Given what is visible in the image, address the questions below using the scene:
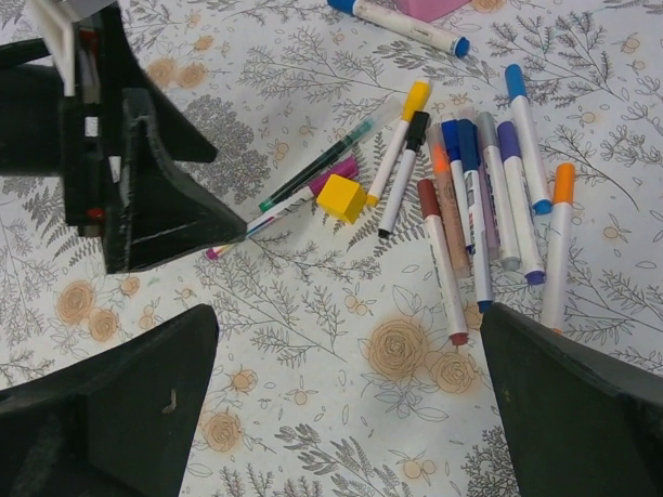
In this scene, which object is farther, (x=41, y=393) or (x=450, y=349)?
(x=450, y=349)

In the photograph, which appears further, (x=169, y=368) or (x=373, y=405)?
(x=373, y=405)

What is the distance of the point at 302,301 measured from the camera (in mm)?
355

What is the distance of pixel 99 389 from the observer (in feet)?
0.27

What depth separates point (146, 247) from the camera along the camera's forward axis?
0.27m

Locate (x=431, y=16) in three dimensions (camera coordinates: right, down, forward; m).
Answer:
(0.087, -0.200, 0.402)

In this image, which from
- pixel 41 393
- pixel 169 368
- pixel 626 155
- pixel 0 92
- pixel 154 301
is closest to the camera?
pixel 41 393

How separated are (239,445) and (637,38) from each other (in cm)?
41.9

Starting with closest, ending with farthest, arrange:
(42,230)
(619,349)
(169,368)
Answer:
(169,368), (619,349), (42,230)

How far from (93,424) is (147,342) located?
1.18 inches

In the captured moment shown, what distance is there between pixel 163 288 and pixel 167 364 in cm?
30.4

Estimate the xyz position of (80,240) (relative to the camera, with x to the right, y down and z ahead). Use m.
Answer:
(-0.232, -0.007, 0.443)

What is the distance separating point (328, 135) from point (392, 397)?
0.712ft

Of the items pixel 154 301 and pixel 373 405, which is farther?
pixel 154 301

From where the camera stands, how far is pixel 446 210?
13.10 inches

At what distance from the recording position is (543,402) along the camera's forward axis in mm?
100

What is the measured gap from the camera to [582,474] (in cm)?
8.3

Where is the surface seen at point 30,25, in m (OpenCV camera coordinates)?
(-0.361, -0.268, 0.578)

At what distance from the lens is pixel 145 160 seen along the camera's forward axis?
0.23 meters

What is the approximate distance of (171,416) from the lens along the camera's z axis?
0.11 m

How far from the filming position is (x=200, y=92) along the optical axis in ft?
1.50

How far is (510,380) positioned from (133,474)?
0.302 ft

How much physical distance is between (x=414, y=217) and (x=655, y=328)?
6.76 inches
